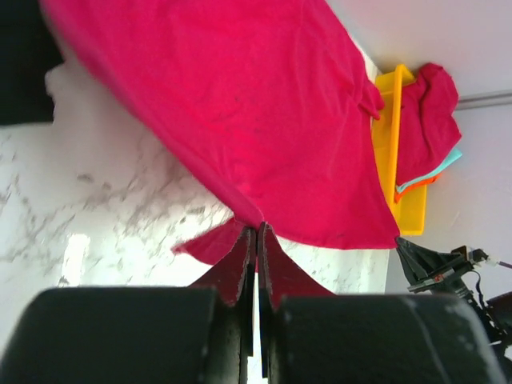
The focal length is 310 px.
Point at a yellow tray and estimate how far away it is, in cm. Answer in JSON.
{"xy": [410, 210], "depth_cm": 83.9}
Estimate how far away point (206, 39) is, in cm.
35.7
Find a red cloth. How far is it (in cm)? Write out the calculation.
Location: (429, 130)
Opposite edges: (427, 172), (435, 64)
Size in the image = √((435 - 427)² + (172 - 64)²) = 108 px
Real size ≈ 24.6 cm
Distance from the camera = focal length · real size / size in the image = 310 · 24.6 / 108 = 70.6 cm
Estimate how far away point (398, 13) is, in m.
0.559
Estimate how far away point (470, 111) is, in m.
0.820
